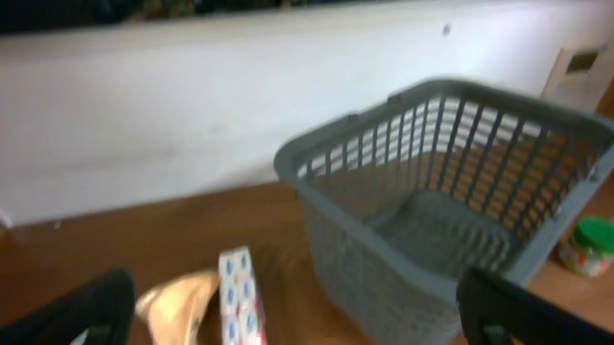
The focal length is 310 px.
Tell me which of pixel 505,253 and pixel 210,231 sits nearer to the lens. pixel 505,253
What's the range from the camera to pixel 415,115? 583 mm
camera to pixel 281,216 distance pls 705 mm
Pixel 415,115 and pixel 366,34: distance? 205 mm
I need to know: is pixel 153,105 over 300 mm from the camera? Write 1 for yes and 0 for no. 1
How far back from the lens is pixel 366,34? 641 mm
how far away is pixel 423,180 from the camera in this shot 701 mm
